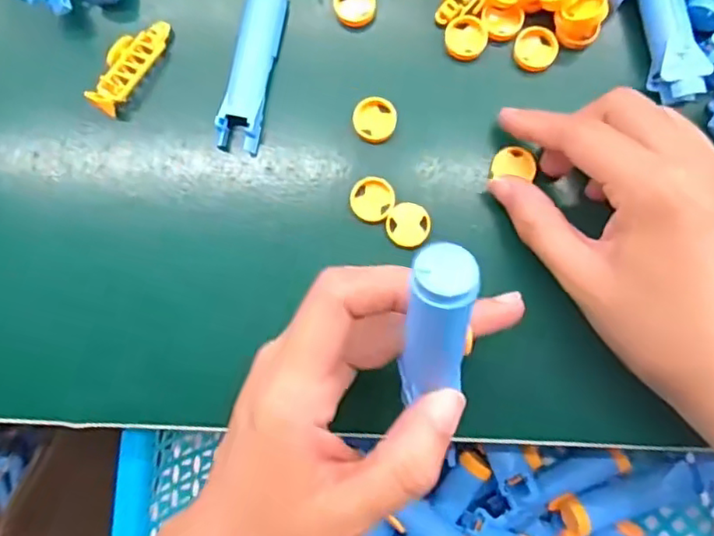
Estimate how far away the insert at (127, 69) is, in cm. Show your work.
Edge pixels: (160, 20), (95, 107)
Real span ≈ 4.9 cm
Span in the image = sqrt((160 - 95)^2 + (107 - 20)^2) = 109 px
Focal length ≈ 610 px
Depth = focal length * real span / span in the image = 610 * 4.9 / 109 = 27.4 cm
